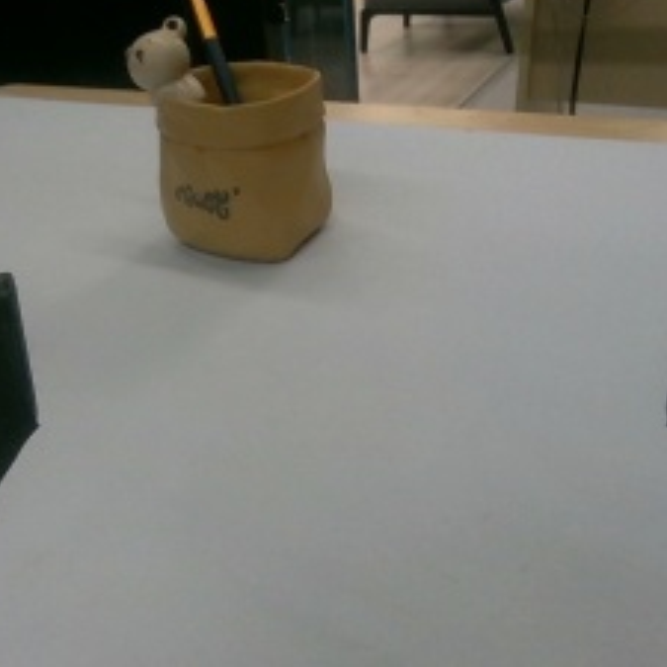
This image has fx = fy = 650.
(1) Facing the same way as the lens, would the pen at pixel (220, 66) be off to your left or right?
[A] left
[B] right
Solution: [A]
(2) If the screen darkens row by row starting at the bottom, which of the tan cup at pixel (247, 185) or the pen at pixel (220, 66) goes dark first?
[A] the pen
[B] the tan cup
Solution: [B]
